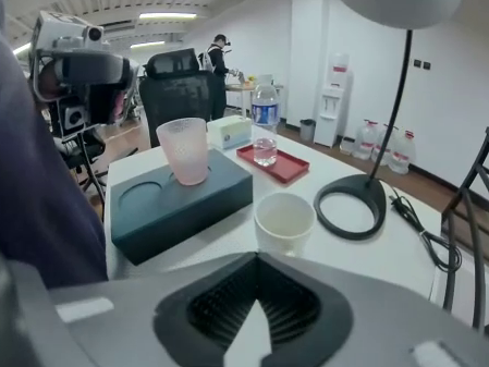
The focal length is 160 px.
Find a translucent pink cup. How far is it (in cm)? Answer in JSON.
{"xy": [184, 151], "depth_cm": 23.5}
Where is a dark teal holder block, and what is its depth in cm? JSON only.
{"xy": [207, 196], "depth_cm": 25.0}
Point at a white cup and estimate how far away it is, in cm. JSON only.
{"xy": [284, 223], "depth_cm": 25.3}
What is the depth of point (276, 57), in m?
2.750
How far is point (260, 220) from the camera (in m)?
0.229
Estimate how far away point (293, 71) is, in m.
2.442
